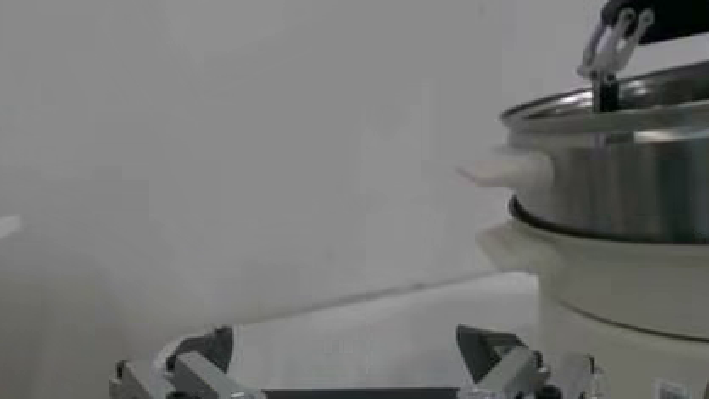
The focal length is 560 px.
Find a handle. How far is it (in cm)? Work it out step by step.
Position in the image: (518, 168)
Endpoints: (476, 164), (552, 172)
Apparent span = sqrt((552 - 476)^2 + (172 - 164)^2) = 76 px
Physical span ≈ 4.9 cm
Distance from the camera = focal length * physical span / apparent span = 560 * 4.9 / 76 = 36.1 cm
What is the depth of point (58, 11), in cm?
67.5
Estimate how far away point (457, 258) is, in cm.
72.0
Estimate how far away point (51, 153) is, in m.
0.714
